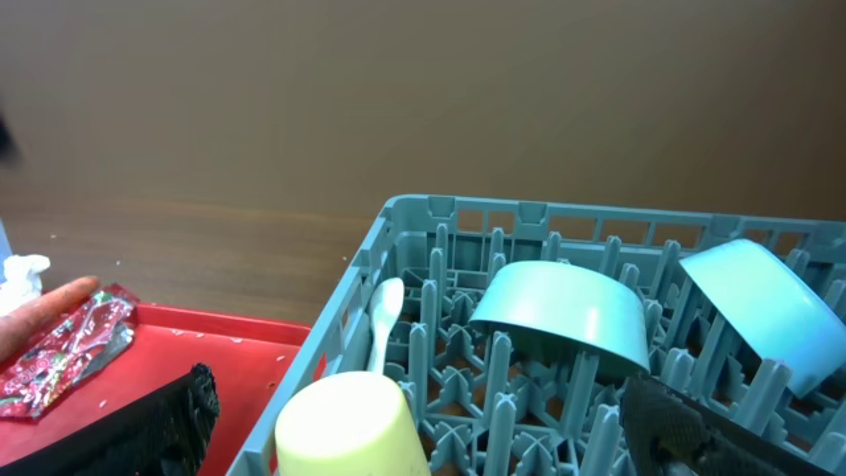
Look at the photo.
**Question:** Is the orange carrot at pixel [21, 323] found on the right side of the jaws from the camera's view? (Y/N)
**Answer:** N

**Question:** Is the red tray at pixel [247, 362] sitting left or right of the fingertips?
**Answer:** Left

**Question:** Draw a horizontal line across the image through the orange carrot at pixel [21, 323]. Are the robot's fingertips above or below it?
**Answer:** Below

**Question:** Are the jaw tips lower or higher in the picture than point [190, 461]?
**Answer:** Higher

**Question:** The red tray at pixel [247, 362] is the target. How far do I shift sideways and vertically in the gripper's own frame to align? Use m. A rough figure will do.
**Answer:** Left 0.15m, then down 0.18m

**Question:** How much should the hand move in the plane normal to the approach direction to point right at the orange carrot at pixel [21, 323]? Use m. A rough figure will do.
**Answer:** Left 0.34m, then down 0.15m

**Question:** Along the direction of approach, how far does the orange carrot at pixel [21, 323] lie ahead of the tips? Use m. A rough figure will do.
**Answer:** 0.23m

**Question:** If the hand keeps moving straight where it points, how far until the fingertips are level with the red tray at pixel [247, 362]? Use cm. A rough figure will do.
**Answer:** 21cm

